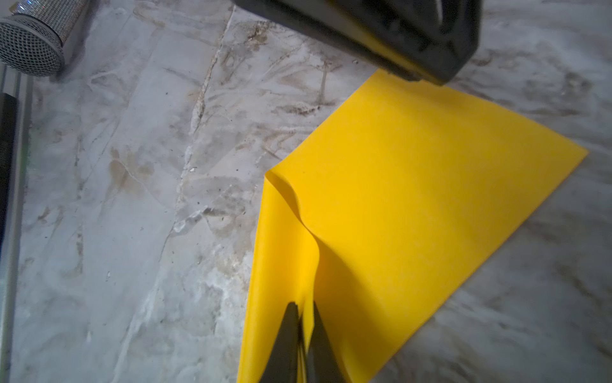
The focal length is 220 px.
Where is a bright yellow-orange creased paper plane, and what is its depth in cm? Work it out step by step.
Location: (415, 180)
Edges: (240, 356), (487, 101)
Span in the image = √((487 − 240)² + (356 − 101)²) = 355 px
True span ≈ 16.2 cm
Distance = focal length × true span / span in the image = 220 × 16.2 / 355 = 10.0 cm
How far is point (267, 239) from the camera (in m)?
0.112
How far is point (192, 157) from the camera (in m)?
0.149
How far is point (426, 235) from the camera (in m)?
0.093
